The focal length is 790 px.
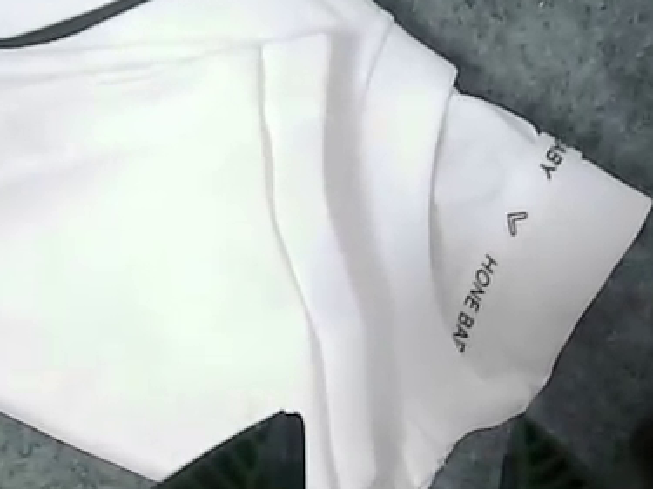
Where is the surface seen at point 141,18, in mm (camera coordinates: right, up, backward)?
(-42, 51, -185)

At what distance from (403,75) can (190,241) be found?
0.063 metres

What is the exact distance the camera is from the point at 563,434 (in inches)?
7.84

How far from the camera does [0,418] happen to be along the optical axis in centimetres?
18.9

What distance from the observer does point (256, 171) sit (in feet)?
0.607

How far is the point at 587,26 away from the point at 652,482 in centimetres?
11.2

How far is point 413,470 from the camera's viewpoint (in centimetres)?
18.7

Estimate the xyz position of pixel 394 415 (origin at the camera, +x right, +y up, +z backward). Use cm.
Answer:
(1.6, -4.1, -18.6)

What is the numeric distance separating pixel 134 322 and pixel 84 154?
0.132 feet

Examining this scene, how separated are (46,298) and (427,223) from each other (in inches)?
3.57

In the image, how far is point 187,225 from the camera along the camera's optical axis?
0.186 m

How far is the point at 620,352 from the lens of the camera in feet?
0.653

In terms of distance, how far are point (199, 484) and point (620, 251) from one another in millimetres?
127

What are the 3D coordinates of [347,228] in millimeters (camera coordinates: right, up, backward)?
(5, 4, -184)

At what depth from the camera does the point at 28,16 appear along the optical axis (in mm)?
184

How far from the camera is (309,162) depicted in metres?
0.183

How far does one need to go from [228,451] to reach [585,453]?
4.66 inches

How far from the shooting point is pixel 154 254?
0.185 m
